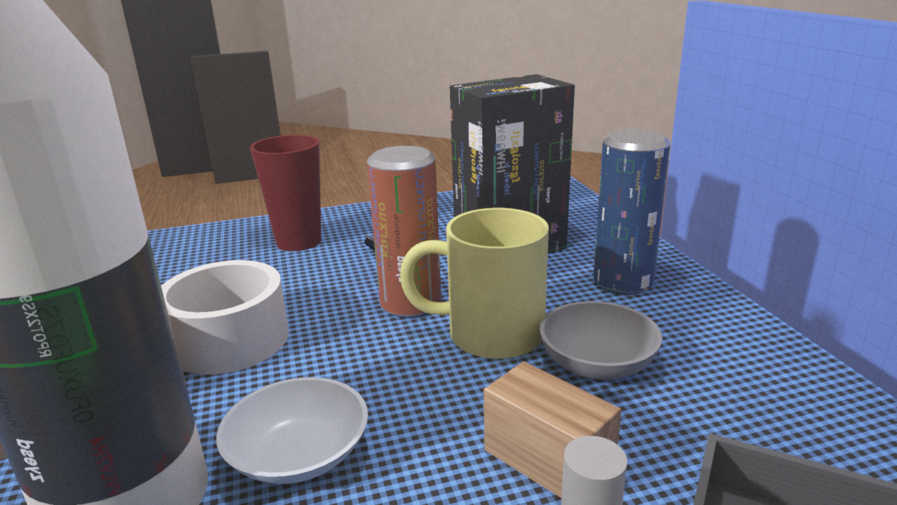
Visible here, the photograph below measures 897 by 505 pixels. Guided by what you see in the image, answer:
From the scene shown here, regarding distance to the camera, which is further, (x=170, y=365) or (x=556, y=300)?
(x=556, y=300)

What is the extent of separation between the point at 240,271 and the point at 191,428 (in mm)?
197

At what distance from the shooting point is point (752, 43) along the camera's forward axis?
2.364ft

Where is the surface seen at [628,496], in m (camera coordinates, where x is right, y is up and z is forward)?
(0.100, -0.135, 0.363)

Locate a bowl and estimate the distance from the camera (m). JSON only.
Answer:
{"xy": [292, 429], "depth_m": 0.416}

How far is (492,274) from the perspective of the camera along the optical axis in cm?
45.7

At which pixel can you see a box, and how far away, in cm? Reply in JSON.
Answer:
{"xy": [514, 148], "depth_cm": 58.0}

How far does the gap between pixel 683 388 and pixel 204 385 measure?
1.105ft

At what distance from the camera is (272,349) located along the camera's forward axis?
0.499m

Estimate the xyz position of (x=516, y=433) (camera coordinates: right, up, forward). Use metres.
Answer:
(0.038, -0.103, 0.372)

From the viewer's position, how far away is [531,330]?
485 mm

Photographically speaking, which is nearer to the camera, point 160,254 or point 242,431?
point 242,431

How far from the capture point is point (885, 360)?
2.022 ft

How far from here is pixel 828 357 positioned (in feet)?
1.555

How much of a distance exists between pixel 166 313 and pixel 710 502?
30.6cm

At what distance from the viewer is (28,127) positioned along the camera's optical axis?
9.84 inches

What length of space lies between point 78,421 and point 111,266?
0.075 metres

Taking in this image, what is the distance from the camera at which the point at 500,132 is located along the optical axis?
1.861 feet

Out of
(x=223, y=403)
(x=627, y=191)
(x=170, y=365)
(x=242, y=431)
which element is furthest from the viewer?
(x=627, y=191)
